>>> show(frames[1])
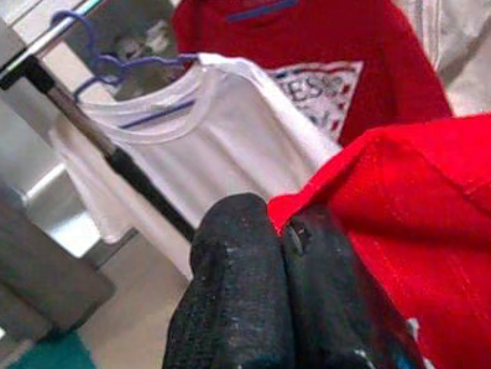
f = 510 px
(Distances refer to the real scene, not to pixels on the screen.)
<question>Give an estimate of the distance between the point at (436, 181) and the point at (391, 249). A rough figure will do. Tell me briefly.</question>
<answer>Roughly 15 millimetres in a straight line.</answer>
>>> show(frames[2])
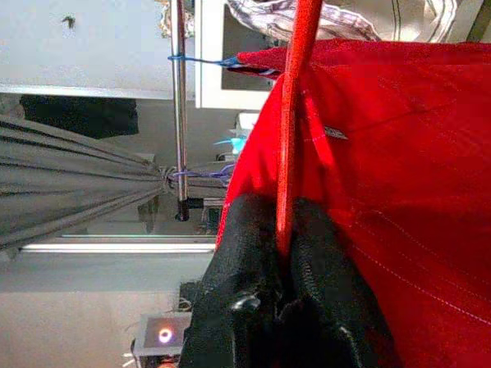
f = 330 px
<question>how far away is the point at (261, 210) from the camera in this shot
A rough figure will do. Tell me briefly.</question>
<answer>Maybe 77 millimetres.</answer>
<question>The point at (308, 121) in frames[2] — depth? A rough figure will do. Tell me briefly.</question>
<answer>Approximately 109 millimetres.</answer>
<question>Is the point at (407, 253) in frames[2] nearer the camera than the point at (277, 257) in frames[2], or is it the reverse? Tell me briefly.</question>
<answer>Should be the point at (277, 257) in frames[2].</answer>
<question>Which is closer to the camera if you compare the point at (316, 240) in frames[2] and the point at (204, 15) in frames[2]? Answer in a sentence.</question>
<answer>The point at (316, 240) in frames[2] sits closer.</answer>
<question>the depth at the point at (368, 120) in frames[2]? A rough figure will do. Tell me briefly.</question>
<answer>132 millimetres, roughly.</answer>
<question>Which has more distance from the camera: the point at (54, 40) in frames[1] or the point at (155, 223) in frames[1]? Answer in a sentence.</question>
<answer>I think the point at (155, 223) in frames[1].</answer>
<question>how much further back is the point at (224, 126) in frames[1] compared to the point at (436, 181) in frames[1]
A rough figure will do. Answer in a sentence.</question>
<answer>That's about 548 millimetres.</answer>
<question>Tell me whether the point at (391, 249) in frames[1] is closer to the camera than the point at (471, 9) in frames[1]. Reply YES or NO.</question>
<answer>YES</answer>
